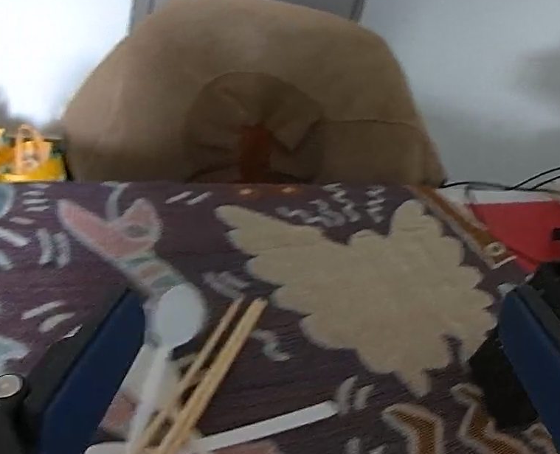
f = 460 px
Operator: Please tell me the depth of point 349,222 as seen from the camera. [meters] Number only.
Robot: 0.497
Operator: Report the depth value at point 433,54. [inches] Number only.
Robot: 51.1
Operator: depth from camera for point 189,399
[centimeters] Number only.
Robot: 28.1
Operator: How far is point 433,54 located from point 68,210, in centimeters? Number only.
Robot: 124.3
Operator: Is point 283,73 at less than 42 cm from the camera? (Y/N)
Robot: N
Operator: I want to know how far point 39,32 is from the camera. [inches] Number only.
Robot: 52.3
